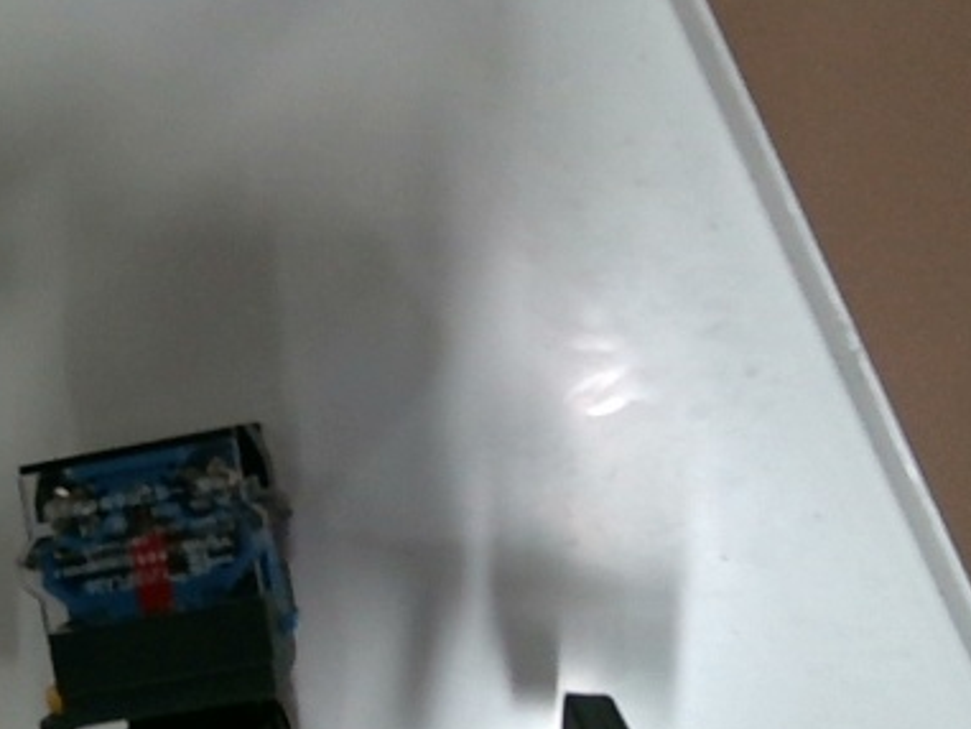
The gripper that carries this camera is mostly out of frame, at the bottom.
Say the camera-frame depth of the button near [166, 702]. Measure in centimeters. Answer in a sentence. It's about 14.0 centimeters away.
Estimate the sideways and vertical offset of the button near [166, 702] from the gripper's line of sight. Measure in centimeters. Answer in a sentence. Go 1.5 centimeters to the left and 1.3 centimeters up.
